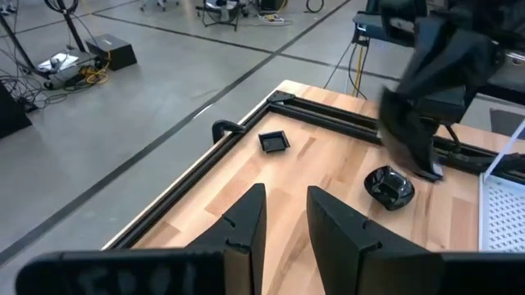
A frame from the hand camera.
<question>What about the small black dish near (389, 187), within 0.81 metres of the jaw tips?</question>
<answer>Yes</answer>
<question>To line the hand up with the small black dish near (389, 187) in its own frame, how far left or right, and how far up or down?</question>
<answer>Right 0.218 metres and down 0.176 metres</answer>
